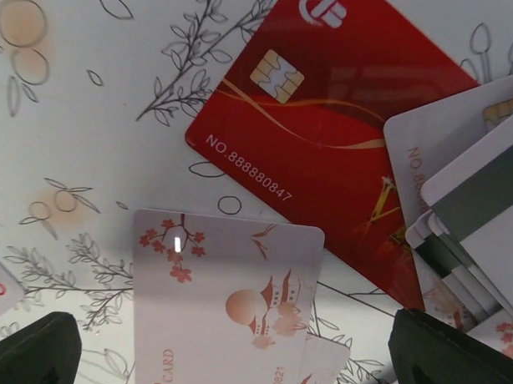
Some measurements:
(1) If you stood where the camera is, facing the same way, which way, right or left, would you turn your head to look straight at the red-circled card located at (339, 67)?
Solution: right
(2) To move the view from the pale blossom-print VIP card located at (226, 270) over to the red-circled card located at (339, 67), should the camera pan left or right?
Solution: right
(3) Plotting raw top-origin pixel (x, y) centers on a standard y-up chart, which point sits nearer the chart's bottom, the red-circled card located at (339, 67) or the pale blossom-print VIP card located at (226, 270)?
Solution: the red-circled card
